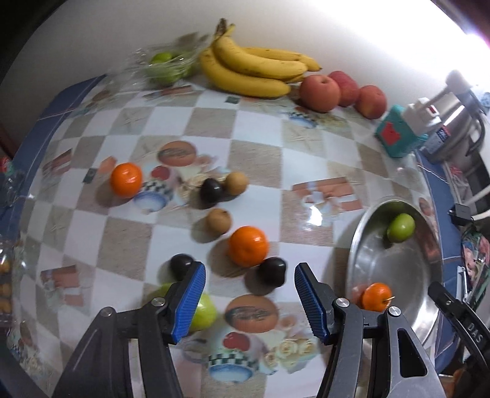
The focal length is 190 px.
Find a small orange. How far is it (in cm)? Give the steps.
Location: (247, 243)
Endpoints: (247, 267), (249, 226)
Span in pixels = √((249 - 247)² + (267 - 226)²) = 41 px
Real span ≈ 3.7 cm
Distance = focal length · real span / span in pixels = 190 · 3.7 / 41 = 17.1 cm
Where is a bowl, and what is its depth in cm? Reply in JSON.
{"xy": [393, 261], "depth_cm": 20.3}
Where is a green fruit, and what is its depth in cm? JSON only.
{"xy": [402, 227], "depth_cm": 18.8}
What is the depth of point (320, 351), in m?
0.155
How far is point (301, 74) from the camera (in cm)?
24.7
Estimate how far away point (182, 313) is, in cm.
6.9
